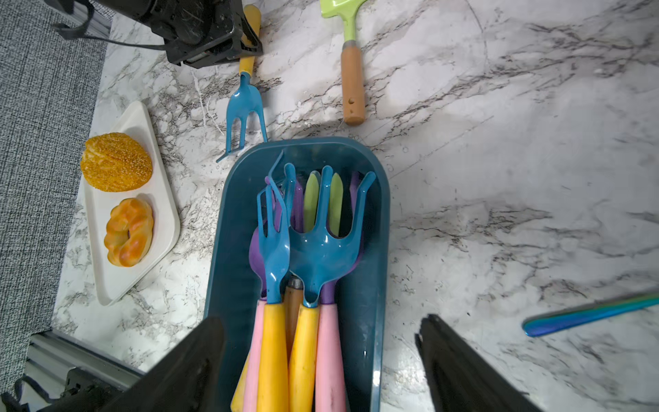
> you're the gripper. is the blue rake near (245, 103) less than 50 cm from your fingertips?
Yes
